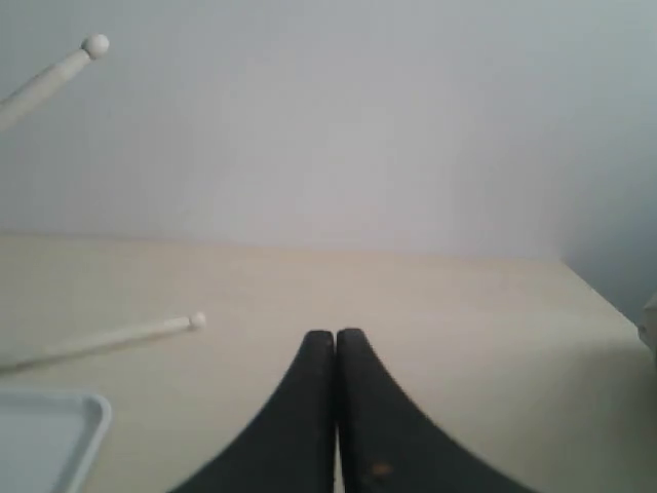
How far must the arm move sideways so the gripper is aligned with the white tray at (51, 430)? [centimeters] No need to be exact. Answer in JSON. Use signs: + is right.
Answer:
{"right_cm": -21}
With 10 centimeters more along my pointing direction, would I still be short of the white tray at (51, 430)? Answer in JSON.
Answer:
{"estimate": true}
